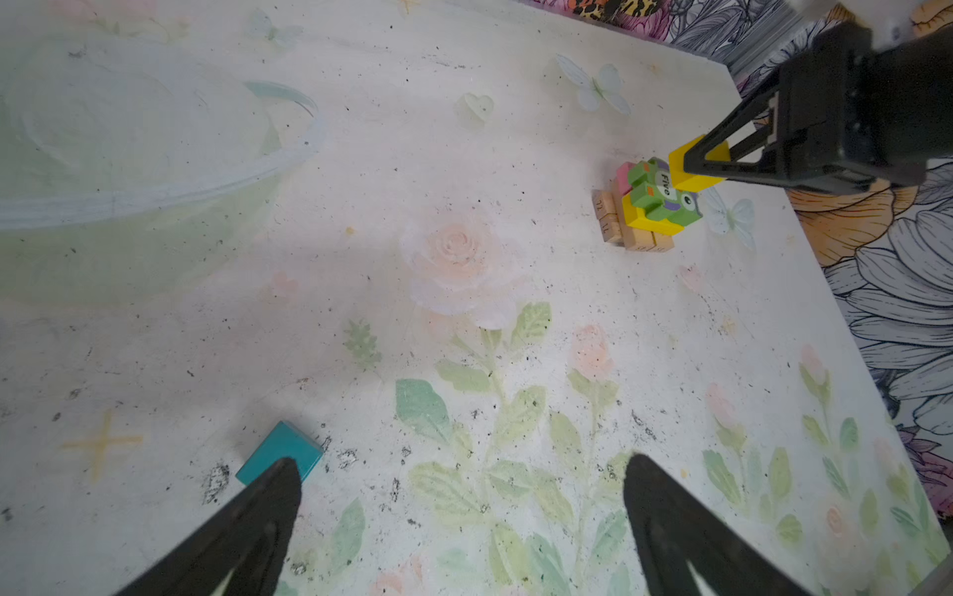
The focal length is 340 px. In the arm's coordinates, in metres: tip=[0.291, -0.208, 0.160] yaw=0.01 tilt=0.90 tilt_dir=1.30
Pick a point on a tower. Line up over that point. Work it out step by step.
Tower: at (640, 240)
Going straight down, the gripper lands at: (387, 453)
Offset right in the picture ≈ 0.227 m
Offset up in the picture ≈ 0.174 m
Picture right, in the arm's axes = (cos(yaw), sin(yaw)) = (cos(0.01), sin(0.01)) = (1.000, 0.010)
Picture up, in the arm's axes = (-sin(yaw), cos(yaw)) = (-0.010, 1.000)
Move = offset right · picture right + offset up · picture up = 0.227 · (1.000, 0.010) + 0.174 · (-0.010, 1.000) = (0.225, 0.176) m
New position = tip + move = (0.291, -0.208) + (0.225, 0.176) = (0.516, -0.032) m
Length of the move = √(0.225² + 0.176²) = 0.286 m
Lined up already (within 0.02 m)? 0.286 ≥ 0.02, so no
